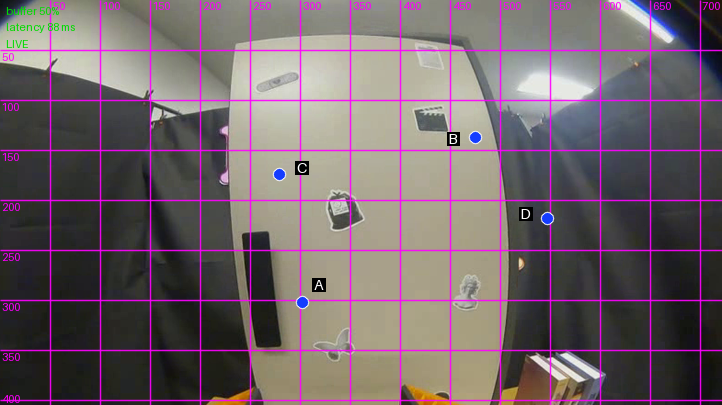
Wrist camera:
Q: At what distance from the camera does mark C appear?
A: around 32.7 centimetres
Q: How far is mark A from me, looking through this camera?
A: around 30.7 centimetres
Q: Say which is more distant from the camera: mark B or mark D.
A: mark D
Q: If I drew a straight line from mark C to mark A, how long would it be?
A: around 16.5 centimetres
